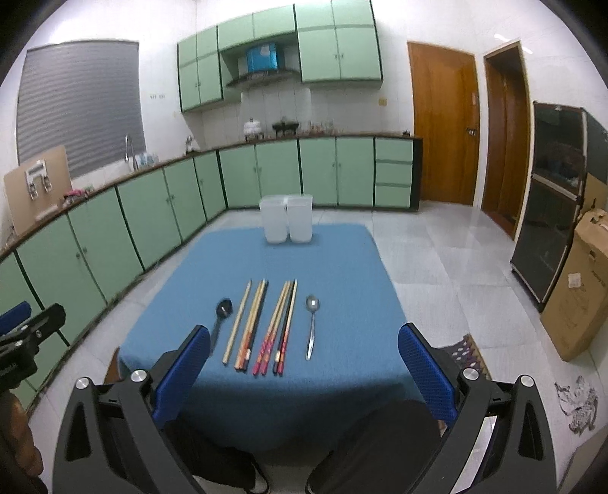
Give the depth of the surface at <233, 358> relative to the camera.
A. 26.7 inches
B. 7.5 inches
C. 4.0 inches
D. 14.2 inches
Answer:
D
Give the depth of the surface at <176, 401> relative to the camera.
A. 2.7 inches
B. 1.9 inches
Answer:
A
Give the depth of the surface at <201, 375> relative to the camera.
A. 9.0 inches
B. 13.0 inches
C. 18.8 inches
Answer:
B
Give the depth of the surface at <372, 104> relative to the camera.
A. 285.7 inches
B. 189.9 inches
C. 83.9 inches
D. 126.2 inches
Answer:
C
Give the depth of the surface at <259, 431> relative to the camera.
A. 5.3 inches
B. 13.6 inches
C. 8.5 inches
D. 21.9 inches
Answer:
B
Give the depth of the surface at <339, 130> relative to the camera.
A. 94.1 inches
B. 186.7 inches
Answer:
A
